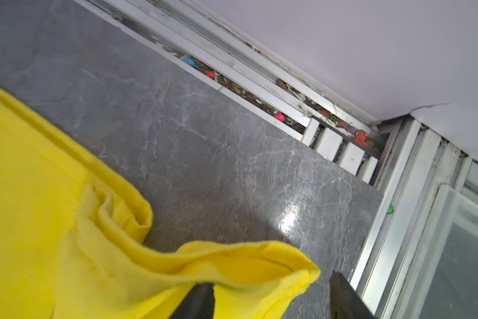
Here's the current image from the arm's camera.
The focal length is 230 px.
Prompt: Quick one: gripper-relative move to the cloth at pixel 61,293, all three components? Reply in plain English.
Response: My fingers reach the cloth at pixel 61,293 once I move 14.1 cm left, 5.6 cm down and 3.5 cm forward.

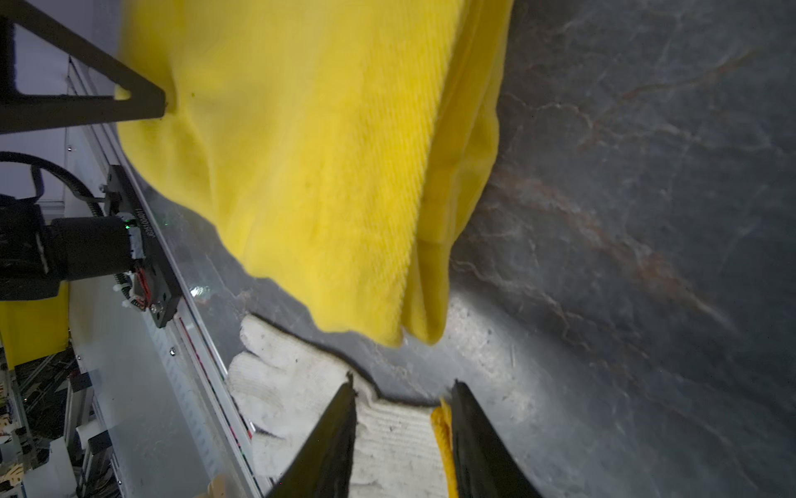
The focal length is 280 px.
Prompt: Quick one: gripper-relative move to the cloth at pixel 321,139, all three components? Reply in plain English.
Response: My fingers reach the cloth at pixel 321,139 once I move 2.4 cm left, 7.7 cm up and 2.7 cm forward.

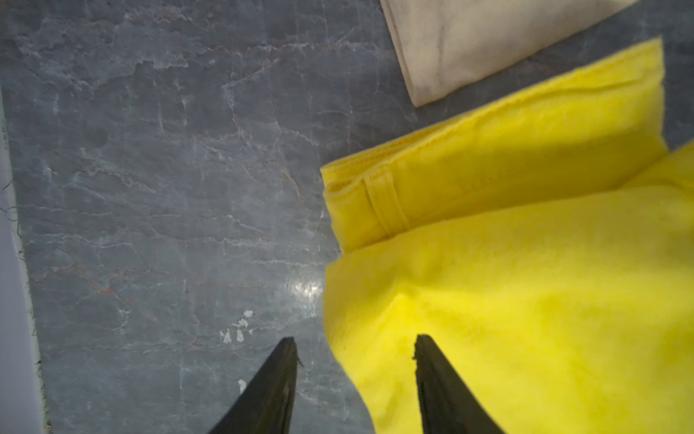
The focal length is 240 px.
Prompt: Quick one: gripper-relative move to the cloth at pixel 456,39, all three components? Reply in plain English.
Response: My fingers reach the cloth at pixel 456,39 once I move 5.5 cm right, 10.6 cm up and 8.8 cm forward.

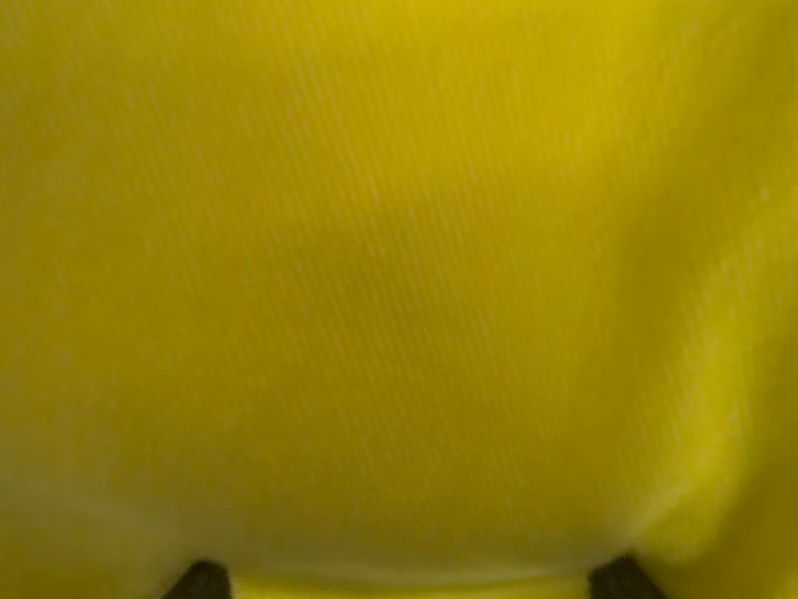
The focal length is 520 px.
Prompt: Quick one: gripper-relative move to the cloth at pixel 404,224, all three components? Reply in plain English.
Response: My fingers reach the cloth at pixel 404,224 once I move 0.1 cm right, 6.2 cm up and 1.1 cm forward.

